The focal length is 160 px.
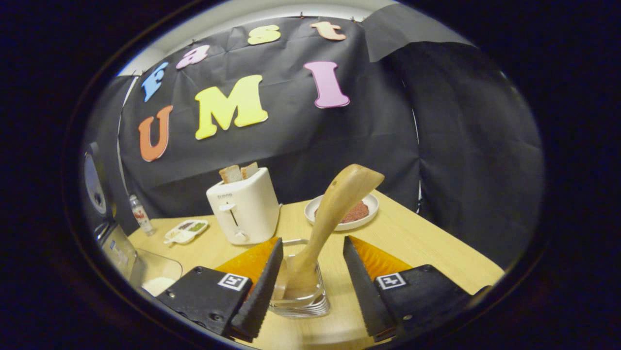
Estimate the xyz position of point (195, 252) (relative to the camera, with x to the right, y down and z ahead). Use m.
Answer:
(-0.296, 0.214, 0.270)

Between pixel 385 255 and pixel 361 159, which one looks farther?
pixel 361 159

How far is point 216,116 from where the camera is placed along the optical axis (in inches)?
21.83

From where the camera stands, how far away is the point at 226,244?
0.316 meters

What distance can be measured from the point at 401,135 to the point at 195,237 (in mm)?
979

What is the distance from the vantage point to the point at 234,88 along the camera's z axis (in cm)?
54.7

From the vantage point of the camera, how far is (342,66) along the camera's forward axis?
0.567 metres

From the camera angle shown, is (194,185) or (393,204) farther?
(194,185)

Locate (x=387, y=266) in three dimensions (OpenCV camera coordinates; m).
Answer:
(0.054, 0.070, 0.084)

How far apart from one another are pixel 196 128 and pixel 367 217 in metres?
0.780

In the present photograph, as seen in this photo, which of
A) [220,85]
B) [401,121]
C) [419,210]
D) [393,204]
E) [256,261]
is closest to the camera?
[256,261]

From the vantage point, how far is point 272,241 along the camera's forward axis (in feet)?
0.460

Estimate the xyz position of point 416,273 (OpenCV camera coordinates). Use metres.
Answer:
(0.064, 0.065, 0.061)

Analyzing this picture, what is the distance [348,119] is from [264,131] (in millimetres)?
364

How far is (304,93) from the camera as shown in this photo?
580 millimetres

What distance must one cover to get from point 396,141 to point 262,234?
0.729 meters

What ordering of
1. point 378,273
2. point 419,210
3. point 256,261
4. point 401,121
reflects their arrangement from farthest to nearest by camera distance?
point 419,210, point 401,121, point 256,261, point 378,273

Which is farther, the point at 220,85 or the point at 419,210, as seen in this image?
the point at 419,210

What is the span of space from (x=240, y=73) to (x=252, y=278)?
0.864m

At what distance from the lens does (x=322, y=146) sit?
0.639 meters

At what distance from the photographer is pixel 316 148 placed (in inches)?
25.12

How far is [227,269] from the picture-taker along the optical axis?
0.079 metres

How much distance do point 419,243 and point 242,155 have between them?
67.2 cm
